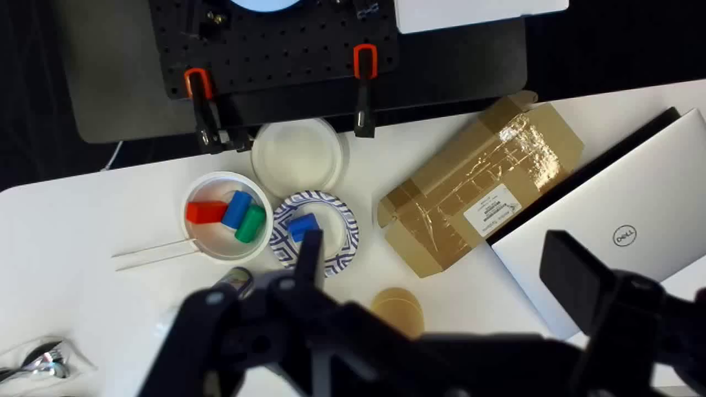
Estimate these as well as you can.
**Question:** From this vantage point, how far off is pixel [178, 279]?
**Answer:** Looks like 74.6 centimetres.

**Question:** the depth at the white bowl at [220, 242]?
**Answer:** It's 70.4 centimetres away.

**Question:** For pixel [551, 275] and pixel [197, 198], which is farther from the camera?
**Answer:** Pixel [197, 198], it's more distant.

